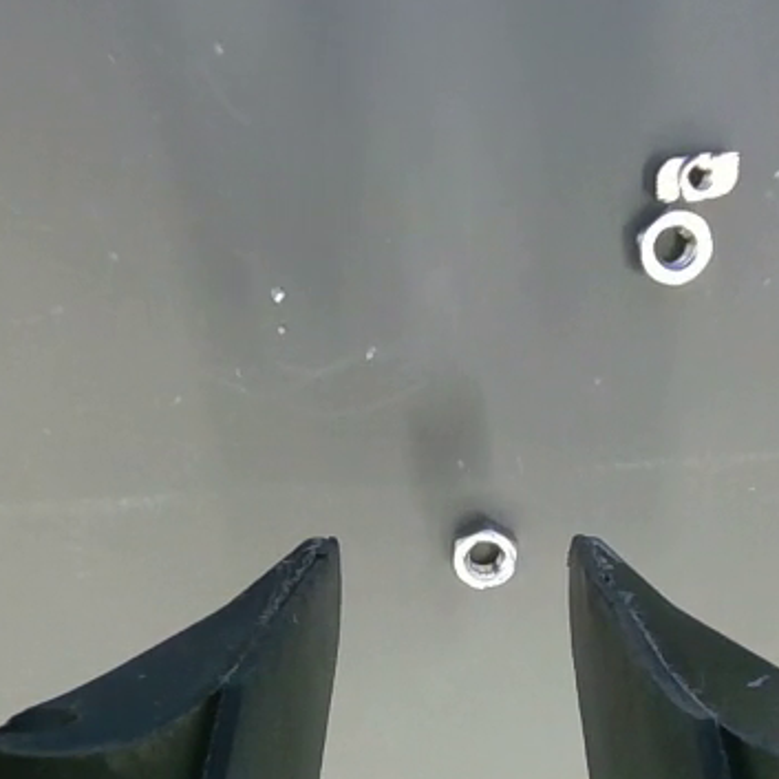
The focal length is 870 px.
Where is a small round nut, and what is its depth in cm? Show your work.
Pixel: (486, 555)
Endpoints: (453, 558), (515, 558)
Apparent size = 515 - 453 = 62 px
Actual size ≈ 1.4 cm
Depth = focal length · actual size / apparent size = 870 · 1.4 / 62 = 19.6 cm
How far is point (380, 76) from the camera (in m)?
0.158
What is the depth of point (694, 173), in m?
0.164
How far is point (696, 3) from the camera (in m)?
0.156
